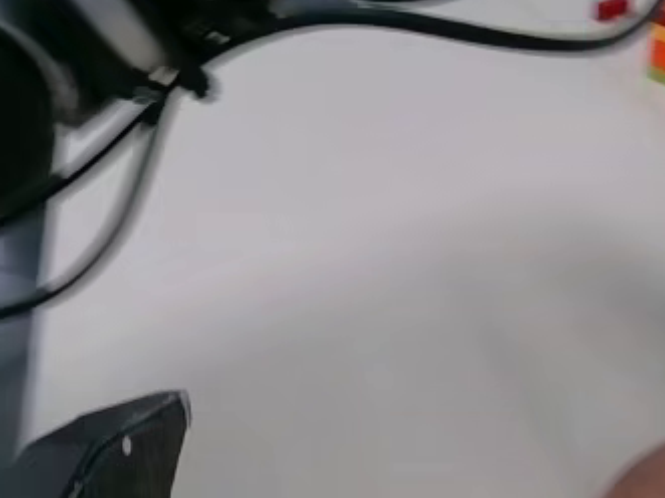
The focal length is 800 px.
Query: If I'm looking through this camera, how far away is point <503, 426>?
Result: ~29.9 centimetres.
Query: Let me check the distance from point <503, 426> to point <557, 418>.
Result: ~2.1 centimetres.
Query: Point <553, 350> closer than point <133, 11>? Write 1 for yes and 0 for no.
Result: 0
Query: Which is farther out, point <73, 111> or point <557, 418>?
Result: Point <557, 418>.
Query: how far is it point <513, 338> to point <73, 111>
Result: ~19.7 centimetres.
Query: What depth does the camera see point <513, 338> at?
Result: ~33.9 centimetres.
